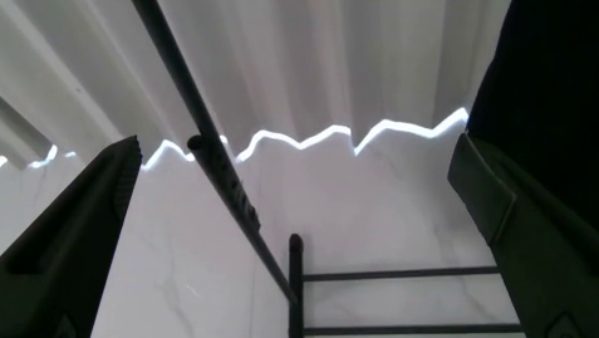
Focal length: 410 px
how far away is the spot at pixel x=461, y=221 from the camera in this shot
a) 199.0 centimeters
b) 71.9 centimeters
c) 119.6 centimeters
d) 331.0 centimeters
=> c) 119.6 centimeters
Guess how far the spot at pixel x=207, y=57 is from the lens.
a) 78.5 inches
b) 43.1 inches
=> b) 43.1 inches
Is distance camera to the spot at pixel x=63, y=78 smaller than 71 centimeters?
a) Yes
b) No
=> b) No
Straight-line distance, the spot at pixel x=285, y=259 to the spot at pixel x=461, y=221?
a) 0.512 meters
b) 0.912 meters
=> a) 0.512 meters
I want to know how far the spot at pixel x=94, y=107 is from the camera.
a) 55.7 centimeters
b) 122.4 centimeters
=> b) 122.4 centimeters
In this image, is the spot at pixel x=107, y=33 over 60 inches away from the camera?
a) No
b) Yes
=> a) No
